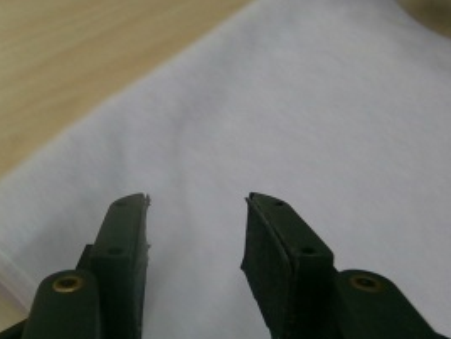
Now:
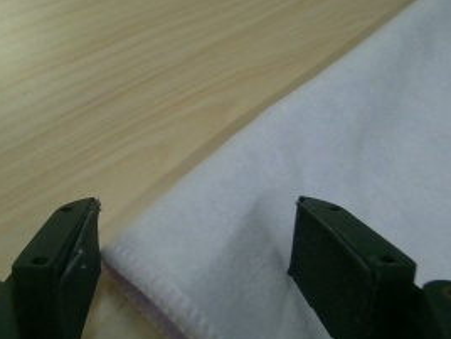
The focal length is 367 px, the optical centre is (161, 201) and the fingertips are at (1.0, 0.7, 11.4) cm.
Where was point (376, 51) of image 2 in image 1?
[199, 50]
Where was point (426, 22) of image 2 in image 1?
[250, 23]
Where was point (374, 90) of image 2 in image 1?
[195, 82]
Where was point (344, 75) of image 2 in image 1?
[167, 71]
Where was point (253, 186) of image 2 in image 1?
[76, 165]
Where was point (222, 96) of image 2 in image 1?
[69, 94]
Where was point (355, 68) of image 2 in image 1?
[178, 65]
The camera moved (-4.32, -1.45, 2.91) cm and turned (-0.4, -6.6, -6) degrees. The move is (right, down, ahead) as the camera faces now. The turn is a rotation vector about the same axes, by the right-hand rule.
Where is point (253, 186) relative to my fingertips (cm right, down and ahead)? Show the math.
Match in image 1: (76, 165)
Lens distortion: small
Without the rotation = (76, 165) rotated by (0.4, 6.6, 6) degrees = (124, 157)
Disparity in x = 124 − 253 = -129 px
Pixels from centre = 124 − 161 = -37 px
Depth = (focal length × move right − pixels from centre × move ahead) ÷ disparity = (367 × (-4.32) − (-37) × 2.91) ÷ (-129) = (-1585.44 − (-107.67)) ÷ (-129) = -1477.77 ÷ (-129) = 11.5 cm
Right of the camera = (x − centre x) × depth ÷ focal length = (253 − 161) × 11.5 ÷ 367 = 2.9 cm
Down from the camera = (y − centre y) × depth ÷ focal length = (186 − 201) × 11.5 ÷ 367 = -0.5 cm
From the fingertips = (right, down, depth) − fingertips = (2.9, -0.5, 11.5) − (1.0, 0.7, 11.4) = (1.9, -1.2, 0.1) cm
Between the fingers? maybe
